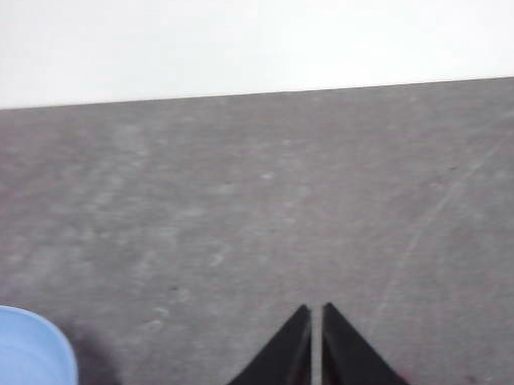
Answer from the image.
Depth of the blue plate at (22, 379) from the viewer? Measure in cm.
About 26.0 cm.
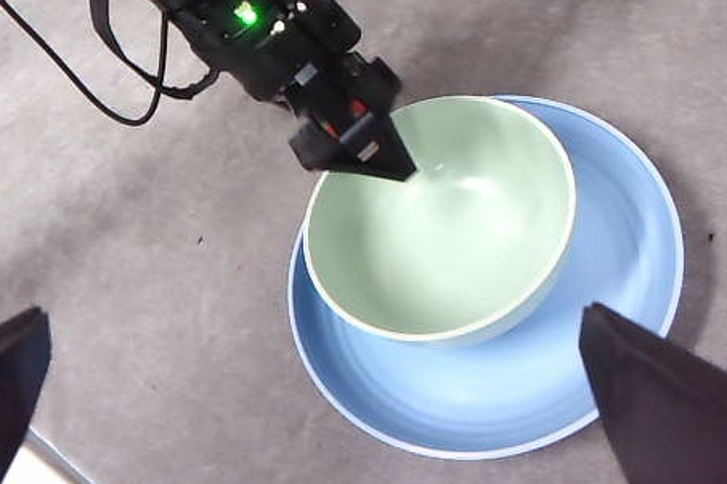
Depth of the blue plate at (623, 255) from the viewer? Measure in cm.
About 35.3 cm.
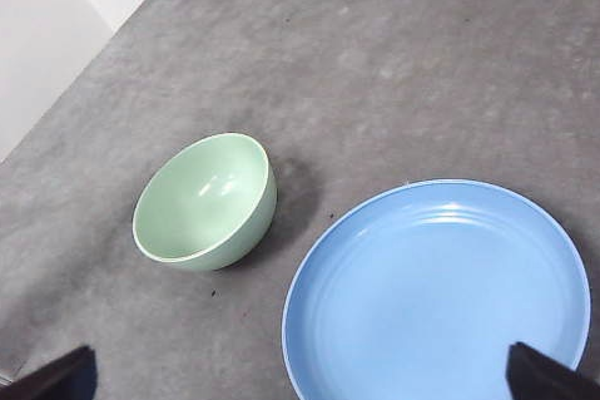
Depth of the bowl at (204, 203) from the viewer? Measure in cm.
About 55.1 cm.
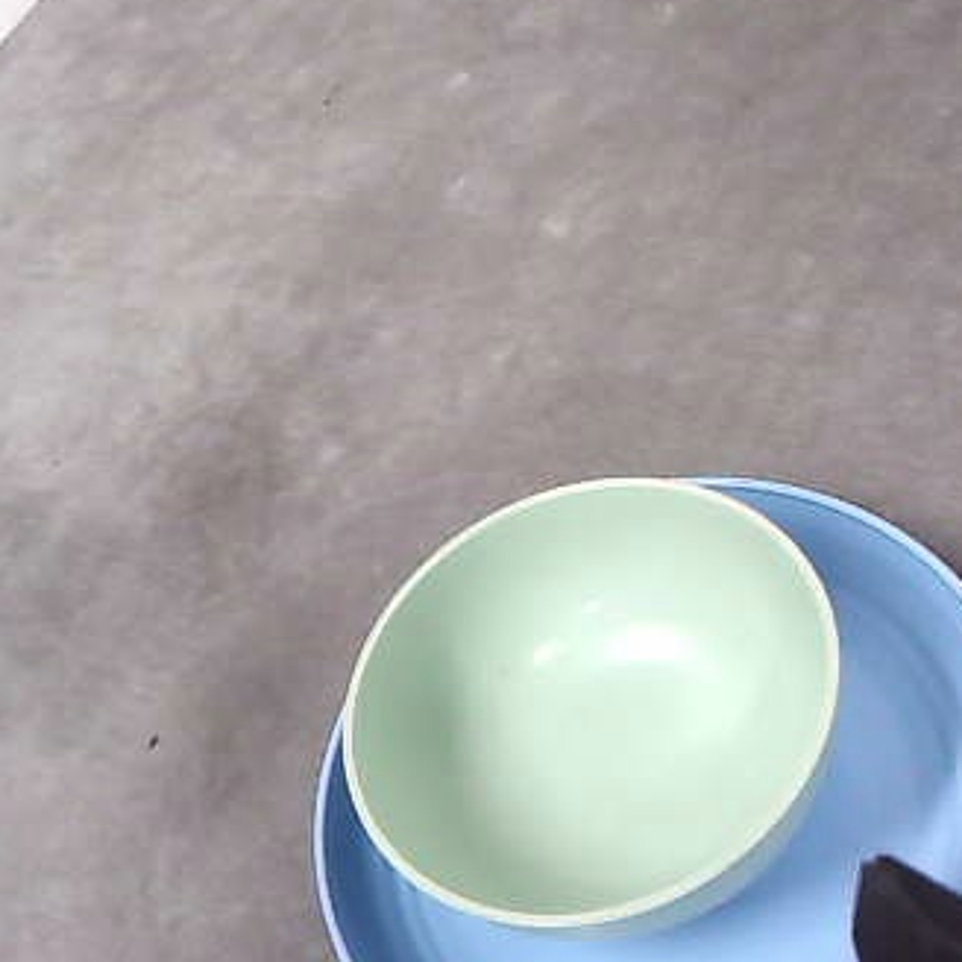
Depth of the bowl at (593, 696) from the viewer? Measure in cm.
About 41.0 cm.
